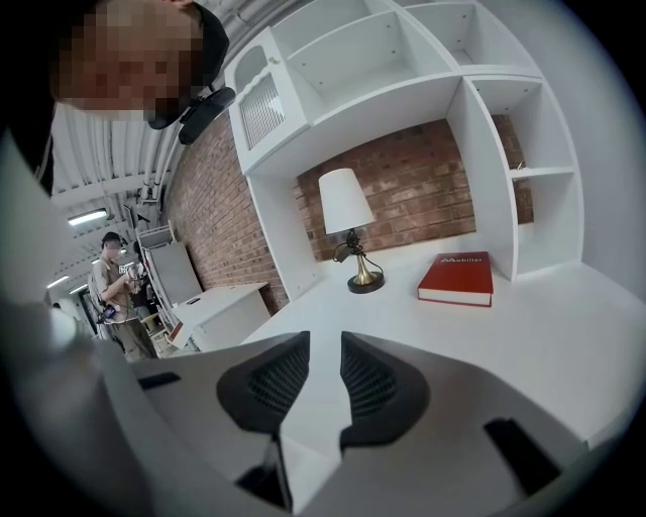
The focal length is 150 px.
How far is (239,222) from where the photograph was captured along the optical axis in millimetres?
1074

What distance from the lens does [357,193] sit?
16.35 inches

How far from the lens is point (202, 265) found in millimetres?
1738

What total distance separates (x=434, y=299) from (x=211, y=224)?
1.777m

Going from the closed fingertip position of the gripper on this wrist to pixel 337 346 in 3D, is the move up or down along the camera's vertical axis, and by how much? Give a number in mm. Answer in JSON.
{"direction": "down", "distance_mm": 136}

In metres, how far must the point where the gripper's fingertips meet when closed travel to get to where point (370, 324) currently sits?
0.270

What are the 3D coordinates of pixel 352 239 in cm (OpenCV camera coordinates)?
(8.7, -5.7, 48.4)

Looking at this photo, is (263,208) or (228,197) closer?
(263,208)

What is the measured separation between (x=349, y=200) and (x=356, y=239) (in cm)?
13.2

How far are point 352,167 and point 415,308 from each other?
1.974 feet

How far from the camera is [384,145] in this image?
52.4cm

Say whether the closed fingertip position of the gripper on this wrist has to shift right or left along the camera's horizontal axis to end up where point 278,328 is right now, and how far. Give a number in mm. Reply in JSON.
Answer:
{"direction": "left", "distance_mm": 137}

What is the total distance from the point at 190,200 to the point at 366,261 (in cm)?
211.8

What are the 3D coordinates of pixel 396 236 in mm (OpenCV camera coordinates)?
(307, -91, 625)

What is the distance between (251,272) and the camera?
1.188m

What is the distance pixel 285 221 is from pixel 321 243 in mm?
250

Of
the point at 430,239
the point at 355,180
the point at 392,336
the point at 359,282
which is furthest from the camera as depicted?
the point at 430,239

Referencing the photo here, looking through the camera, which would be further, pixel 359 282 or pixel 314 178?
pixel 314 178

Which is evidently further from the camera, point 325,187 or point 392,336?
point 325,187

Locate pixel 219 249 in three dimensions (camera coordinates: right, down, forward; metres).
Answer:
(-1.074, -0.078, 1.362)

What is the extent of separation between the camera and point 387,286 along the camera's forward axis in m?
0.468

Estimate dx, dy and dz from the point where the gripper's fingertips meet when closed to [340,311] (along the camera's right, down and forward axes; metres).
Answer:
(0.050, 0.101, 0.315)

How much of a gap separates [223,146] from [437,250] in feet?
5.132

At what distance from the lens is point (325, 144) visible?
45.6cm

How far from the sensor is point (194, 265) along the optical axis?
1935mm

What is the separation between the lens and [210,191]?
1.160 m

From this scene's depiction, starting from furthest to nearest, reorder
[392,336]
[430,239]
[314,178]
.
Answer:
[314,178] → [430,239] → [392,336]
